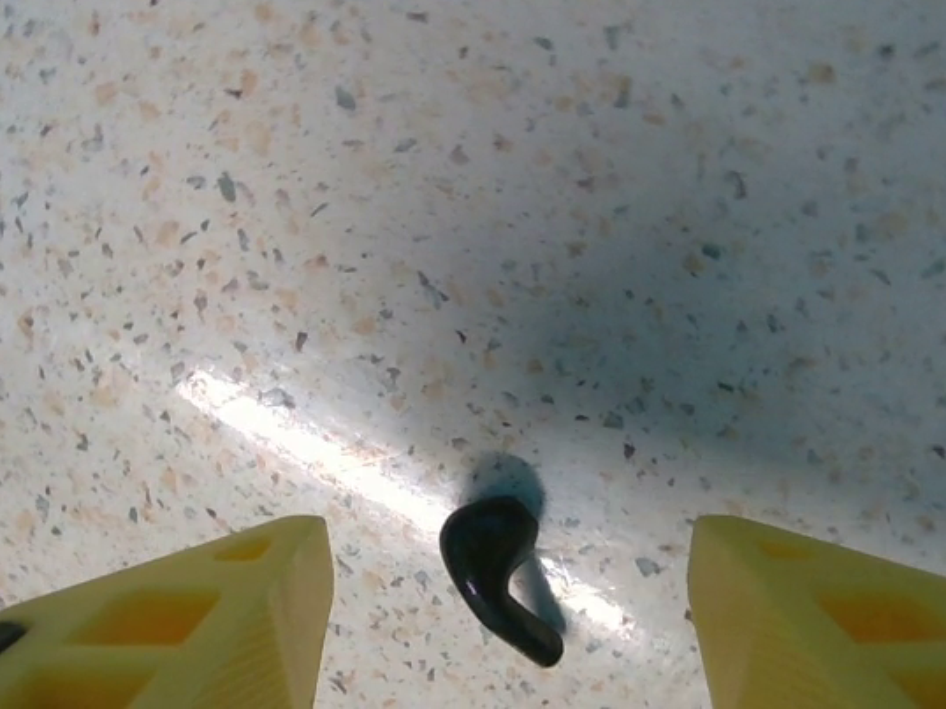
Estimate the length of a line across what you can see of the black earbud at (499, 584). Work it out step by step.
Physical span ≈ 2.4 cm
Edge pixels: (481, 500), (512, 644)
Span in pixels = √((512 - 481)² + (644 - 500)²) = 147 px
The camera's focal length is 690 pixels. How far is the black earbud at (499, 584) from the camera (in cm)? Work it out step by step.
Distance from the camera = focal length × physical span / span in pixels = 690 × 2.4 / 147 = 11.3 cm
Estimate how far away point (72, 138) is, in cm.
12.3
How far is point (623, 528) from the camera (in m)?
0.117
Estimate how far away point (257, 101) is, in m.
0.116
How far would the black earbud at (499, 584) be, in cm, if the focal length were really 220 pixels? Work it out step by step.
Distance from the camera = focal length × physical span / span in pixels = 220 × 2.4 / 147 = 3.6 cm
